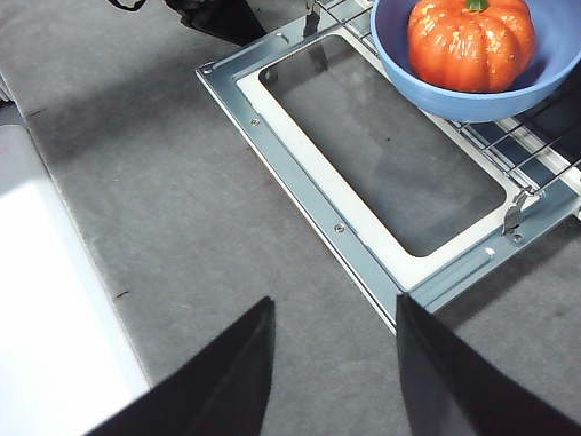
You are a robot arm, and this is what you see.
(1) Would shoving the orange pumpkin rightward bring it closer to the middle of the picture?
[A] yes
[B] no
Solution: [B]
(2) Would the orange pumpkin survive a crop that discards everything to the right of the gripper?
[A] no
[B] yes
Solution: [A]
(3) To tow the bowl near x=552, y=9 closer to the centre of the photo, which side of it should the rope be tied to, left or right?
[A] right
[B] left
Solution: [B]
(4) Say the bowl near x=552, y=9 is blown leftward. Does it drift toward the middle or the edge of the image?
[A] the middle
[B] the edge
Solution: [A]
